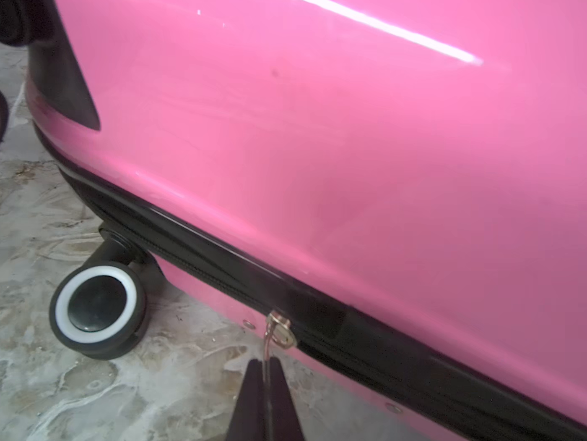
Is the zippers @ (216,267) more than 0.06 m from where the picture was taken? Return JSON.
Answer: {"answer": true}
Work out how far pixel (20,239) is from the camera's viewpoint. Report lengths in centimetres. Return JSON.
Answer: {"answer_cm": 22.8}
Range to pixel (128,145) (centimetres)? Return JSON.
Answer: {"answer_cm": 8.9}
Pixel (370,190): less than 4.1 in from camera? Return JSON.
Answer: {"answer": true}
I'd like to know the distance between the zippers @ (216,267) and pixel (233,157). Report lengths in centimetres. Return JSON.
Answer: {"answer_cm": 5.4}
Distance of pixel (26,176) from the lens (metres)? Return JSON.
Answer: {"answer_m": 0.260}
